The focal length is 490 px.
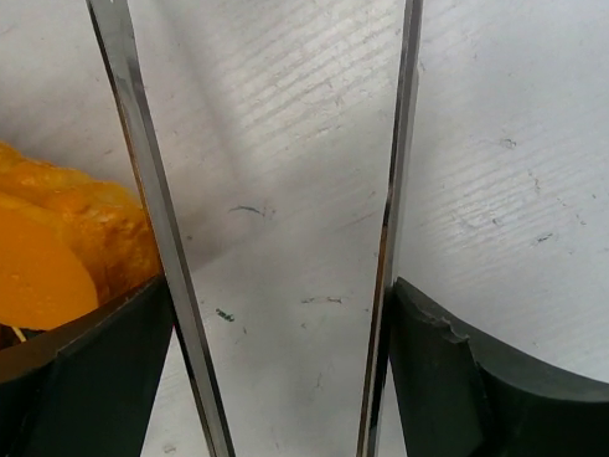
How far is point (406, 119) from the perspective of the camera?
170mm

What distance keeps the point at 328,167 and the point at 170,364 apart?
108 mm

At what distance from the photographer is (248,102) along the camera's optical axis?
0.175 m

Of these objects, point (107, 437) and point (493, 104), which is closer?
point (107, 437)

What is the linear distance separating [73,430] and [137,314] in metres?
0.035

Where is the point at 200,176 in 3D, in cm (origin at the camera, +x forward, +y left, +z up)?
(18.4, 4.0, 1.9)

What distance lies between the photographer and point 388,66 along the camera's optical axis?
0.166 meters

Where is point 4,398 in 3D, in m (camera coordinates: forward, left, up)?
(0.065, 0.041, -0.023)

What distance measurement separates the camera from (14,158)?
139 mm

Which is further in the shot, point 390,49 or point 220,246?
point 220,246

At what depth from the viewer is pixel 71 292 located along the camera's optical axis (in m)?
0.134

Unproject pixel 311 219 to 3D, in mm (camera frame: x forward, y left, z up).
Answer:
(183, -3, 3)

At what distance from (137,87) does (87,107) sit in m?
0.022

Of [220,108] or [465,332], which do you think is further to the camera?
[220,108]

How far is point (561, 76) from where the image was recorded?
0.160 metres

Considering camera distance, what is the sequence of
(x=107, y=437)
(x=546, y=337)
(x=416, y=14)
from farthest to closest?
1. (x=546, y=337)
2. (x=416, y=14)
3. (x=107, y=437)

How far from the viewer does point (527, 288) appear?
17.9cm

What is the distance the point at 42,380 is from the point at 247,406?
143 millimetres

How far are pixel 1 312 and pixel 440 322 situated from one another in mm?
132

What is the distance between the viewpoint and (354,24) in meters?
0.164

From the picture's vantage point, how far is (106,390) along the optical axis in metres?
0.098

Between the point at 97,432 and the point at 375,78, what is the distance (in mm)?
134

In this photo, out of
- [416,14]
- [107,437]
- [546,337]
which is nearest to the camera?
[107,437]
